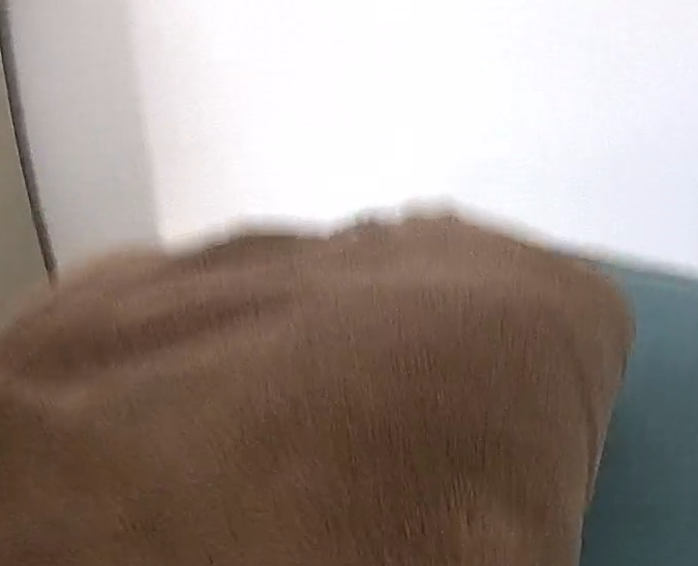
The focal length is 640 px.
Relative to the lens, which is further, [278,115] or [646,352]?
[278,115]

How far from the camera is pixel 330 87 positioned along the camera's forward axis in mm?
699

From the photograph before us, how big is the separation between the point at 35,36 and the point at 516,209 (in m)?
0.893

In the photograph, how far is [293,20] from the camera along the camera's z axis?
2.259 ft

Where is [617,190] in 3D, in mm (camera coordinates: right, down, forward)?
(246, -95, 555)

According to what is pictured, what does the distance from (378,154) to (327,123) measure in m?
0.074

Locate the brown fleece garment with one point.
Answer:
(295,499)

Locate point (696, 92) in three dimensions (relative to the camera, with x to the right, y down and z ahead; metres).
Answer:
(0.288, -0.178, 0.474)

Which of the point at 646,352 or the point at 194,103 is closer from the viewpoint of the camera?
the point at 646,352

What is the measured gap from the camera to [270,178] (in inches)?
31.56

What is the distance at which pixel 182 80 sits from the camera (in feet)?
2.712

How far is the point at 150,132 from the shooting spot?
0.907 m

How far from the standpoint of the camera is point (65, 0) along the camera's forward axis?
907mm

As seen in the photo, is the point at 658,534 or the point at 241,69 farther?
the point at 241,69

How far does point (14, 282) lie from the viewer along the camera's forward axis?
1.243 meters

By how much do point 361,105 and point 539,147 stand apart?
20.3 centimetres

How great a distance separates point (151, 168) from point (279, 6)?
355 mm

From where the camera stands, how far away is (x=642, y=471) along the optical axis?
0.344 metres
